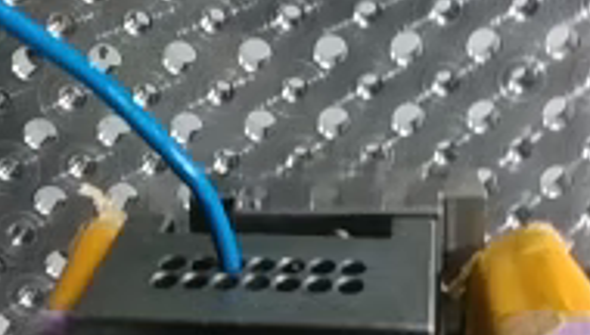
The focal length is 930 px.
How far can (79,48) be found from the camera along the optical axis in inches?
9.72

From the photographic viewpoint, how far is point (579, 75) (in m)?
0.246

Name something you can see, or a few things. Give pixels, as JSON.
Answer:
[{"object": "small black box-shaped connector", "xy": [268, 277]}]

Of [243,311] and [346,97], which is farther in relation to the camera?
[346,97]

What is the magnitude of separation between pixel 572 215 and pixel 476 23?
6.3cm

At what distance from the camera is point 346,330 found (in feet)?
0.386

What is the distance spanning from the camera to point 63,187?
0.262m

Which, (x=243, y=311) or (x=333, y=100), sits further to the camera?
(x=333, y=100)

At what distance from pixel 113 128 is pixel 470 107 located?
9.7 cm

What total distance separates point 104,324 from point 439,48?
143 mm

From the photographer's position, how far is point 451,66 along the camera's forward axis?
246 millimetres

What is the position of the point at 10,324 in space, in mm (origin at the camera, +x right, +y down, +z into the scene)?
(-83, 46, 280)

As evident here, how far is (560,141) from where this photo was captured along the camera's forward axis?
25.3 centimetres

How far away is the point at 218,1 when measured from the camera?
0.789 feet

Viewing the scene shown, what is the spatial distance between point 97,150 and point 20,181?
24 mm

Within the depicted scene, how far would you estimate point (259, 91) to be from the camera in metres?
0.249

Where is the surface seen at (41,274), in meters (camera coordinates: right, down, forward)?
(-0.073, 0.031, 0.273)
